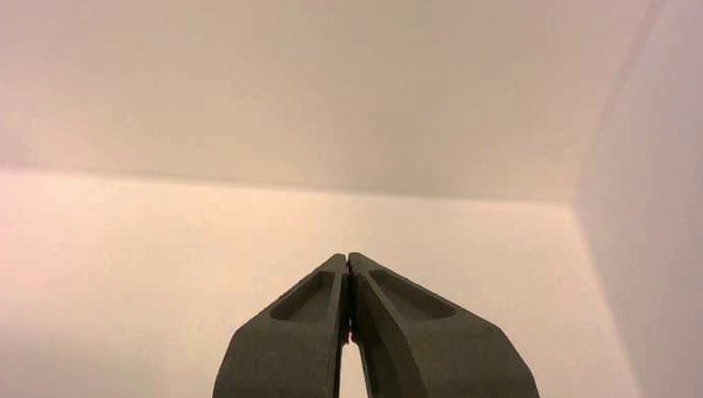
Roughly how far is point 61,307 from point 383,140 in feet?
1.489

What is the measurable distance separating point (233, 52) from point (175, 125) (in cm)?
15.0

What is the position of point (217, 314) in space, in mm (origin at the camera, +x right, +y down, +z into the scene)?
(-157, 135, 499)

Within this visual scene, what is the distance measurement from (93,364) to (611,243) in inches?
23.97

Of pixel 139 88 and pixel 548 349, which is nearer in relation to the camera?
pixel 548 349

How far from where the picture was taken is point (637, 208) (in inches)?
19.74

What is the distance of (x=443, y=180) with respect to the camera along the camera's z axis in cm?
63.0

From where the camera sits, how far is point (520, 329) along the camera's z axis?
19.71 inches

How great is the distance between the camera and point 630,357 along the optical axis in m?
0.479

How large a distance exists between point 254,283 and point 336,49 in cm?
30.1

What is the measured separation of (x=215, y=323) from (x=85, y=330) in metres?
0.149

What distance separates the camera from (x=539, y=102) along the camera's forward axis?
0.549 m

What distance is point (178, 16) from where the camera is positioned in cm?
50.6

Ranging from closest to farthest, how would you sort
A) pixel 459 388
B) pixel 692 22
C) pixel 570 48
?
pixel 459 388
pixel 692 22
pixel 570 48

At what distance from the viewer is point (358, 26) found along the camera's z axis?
0.501 m

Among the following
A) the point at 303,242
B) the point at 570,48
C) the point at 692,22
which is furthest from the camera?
the point at 303,242

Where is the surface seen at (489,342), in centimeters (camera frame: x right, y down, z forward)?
(2.4, 2.5, 7.9)

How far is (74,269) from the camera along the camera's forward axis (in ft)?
1.757

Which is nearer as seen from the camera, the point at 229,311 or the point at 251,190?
the point at 229,311

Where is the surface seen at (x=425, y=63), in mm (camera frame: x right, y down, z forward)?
(87, -162, 524)

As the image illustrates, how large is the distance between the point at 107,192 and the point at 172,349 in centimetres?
30.7

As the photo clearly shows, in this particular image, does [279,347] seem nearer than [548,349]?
Yes

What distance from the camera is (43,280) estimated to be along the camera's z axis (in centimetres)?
52.1
